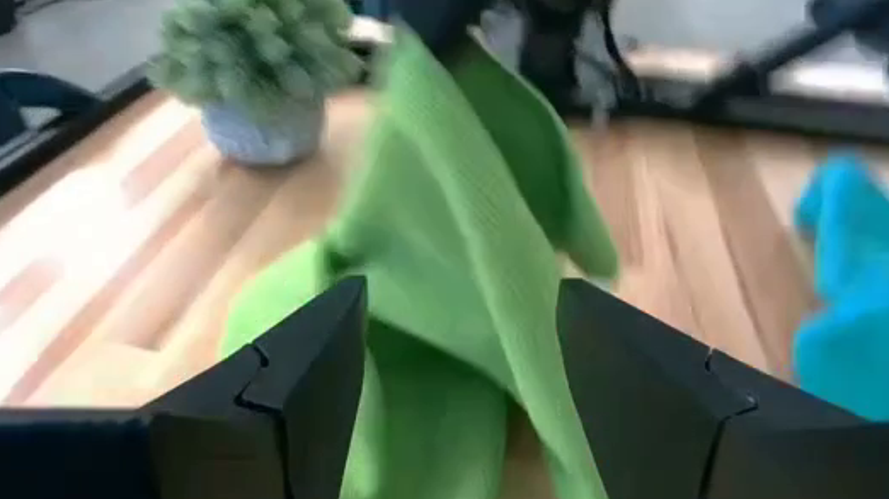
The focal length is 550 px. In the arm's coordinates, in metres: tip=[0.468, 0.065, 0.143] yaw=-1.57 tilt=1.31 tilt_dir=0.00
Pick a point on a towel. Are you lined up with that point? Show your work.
Towel: pixel (470, 205)
Spot straight below the gripper: below the image
Error right in the image ≈ 0.003 m
Error up in the image ≈ 0.048 m
Image right, in the arm's axes = (cos(yaw), sin(yaw)) = (cos(-1.57), sin(-1.57)) = (0.001, -1.000)
Image up, in the arm's axes = (-sin(yaw), cos(yaw)) = (1.000, 0.001)
Move = error right * image right + error up * image up = 0.003 * (0.001, -1.000) + 0.048 * (1.000, 0.001) = (0.048, -0.003) m
New position = tip + move = (0.468, 0.065) + (0.048, -0.003) = (0.516, 0.062) m
Length of the move = sqrt(0.048^2 + (-0.003)^2) = 0.048 m
Lined up (within 0.02 m)? 0.048 >= 0.02, so no
